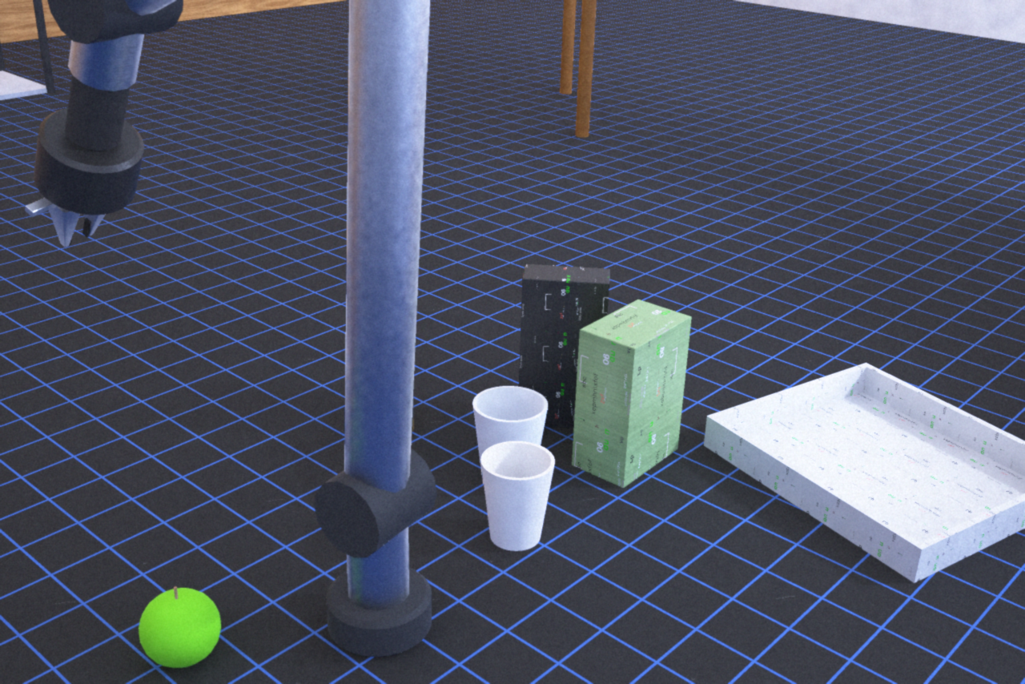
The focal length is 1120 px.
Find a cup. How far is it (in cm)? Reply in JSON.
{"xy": [516, 496], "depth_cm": 98.7}
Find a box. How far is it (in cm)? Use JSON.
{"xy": [557, 331], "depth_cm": 117.7}
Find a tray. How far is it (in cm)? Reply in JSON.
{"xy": [882, 466], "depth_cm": 116.5}
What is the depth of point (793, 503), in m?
1.102
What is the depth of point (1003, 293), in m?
1.609
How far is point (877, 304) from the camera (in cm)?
155.9
